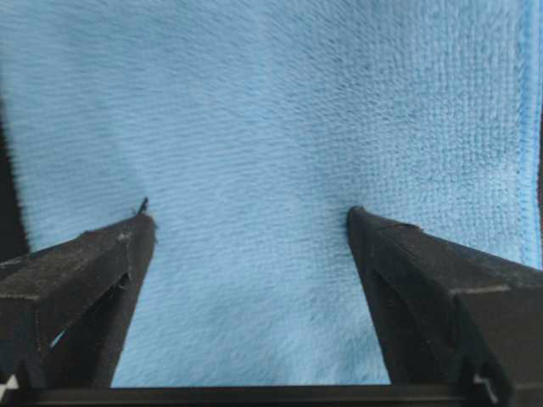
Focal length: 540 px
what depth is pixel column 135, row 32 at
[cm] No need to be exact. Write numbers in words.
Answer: Thirteen centimetres
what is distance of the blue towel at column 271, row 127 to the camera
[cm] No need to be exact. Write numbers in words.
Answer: Fourteen centimetres
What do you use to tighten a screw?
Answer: A screwdriver
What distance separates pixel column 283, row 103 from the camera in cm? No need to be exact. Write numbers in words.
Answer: Fourteen centimetres
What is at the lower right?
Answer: It is a black finger of the gripper.
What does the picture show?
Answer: A light blue towel fills most of the view, with two black gripper fingers at the lower left and right.
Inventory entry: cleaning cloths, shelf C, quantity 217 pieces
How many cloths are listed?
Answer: 217 pieces
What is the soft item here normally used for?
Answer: It is normally used for drying or wiping things.
